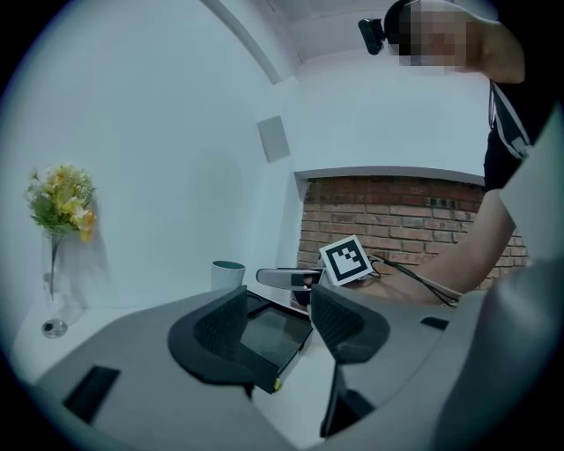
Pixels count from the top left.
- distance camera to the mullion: Not found
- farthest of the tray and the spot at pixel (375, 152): The spot at pixel (375, 152)
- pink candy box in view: No
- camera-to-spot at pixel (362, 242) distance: 0.58 meters
